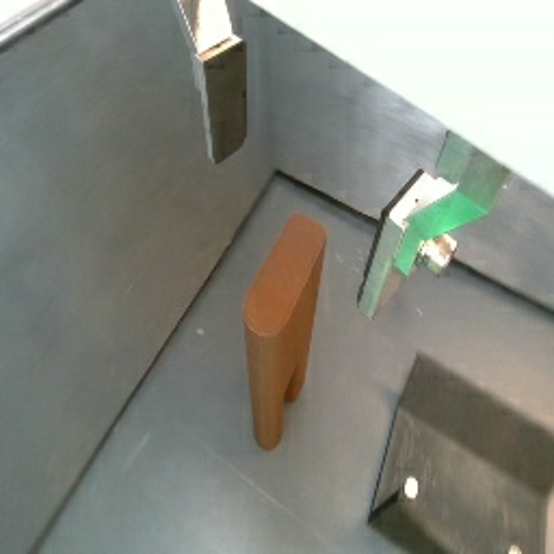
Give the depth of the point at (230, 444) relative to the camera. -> It's roughly 28.6 cm from the lens.
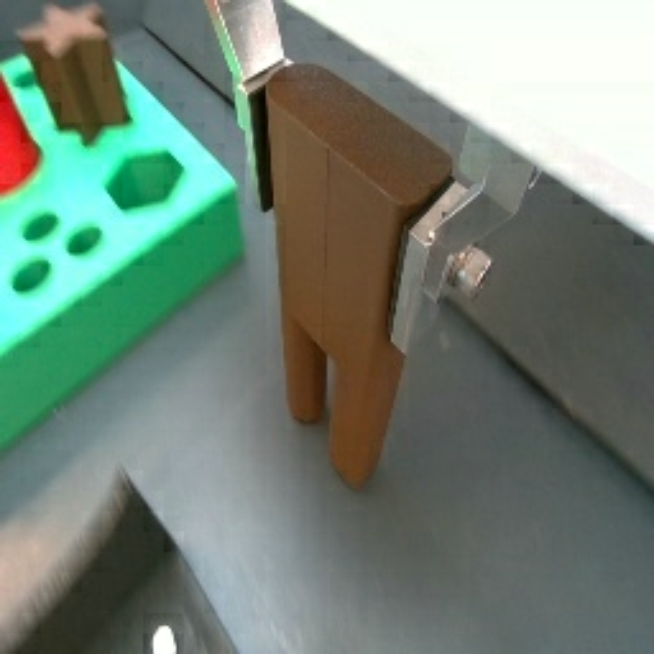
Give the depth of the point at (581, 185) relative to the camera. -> It's roughly 6.7 cm from the lens.
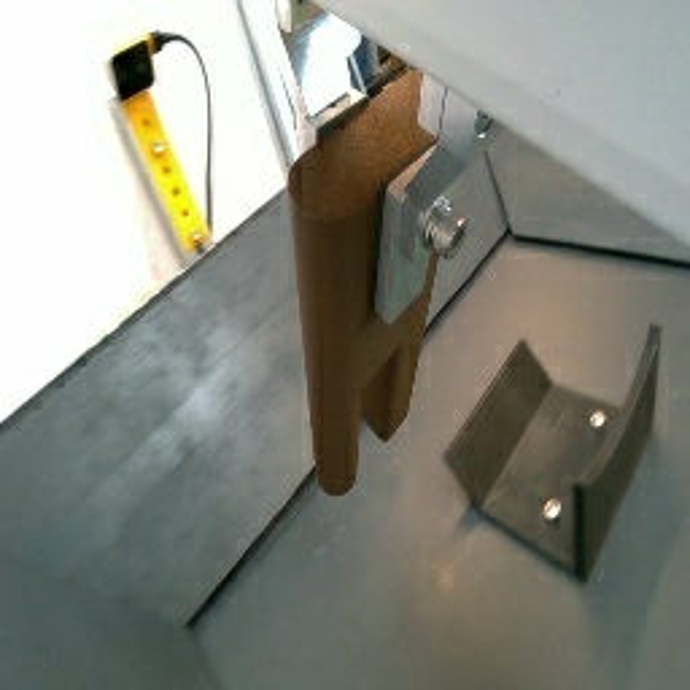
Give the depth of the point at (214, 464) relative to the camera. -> It's roughly 39.1 cm from the lens.
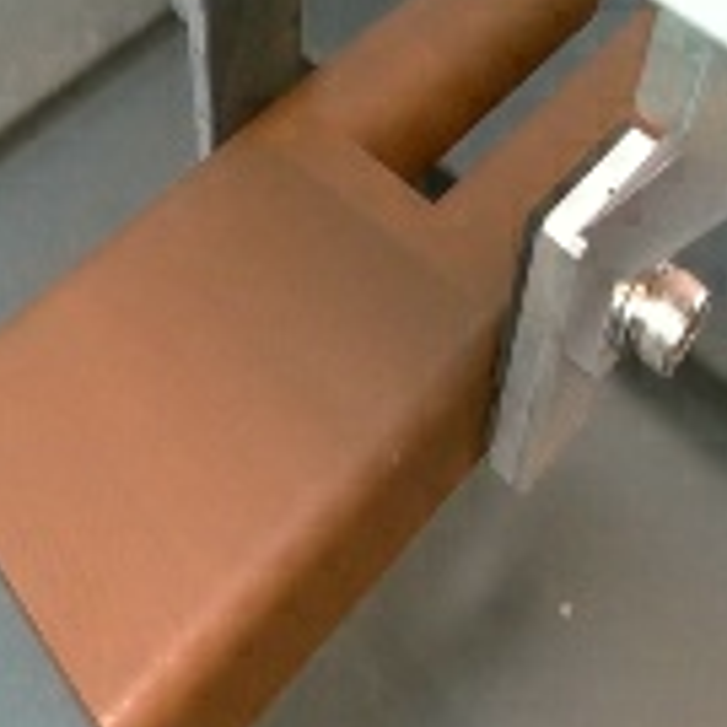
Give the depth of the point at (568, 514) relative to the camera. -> It's roughly 20.5 cm from the lens.
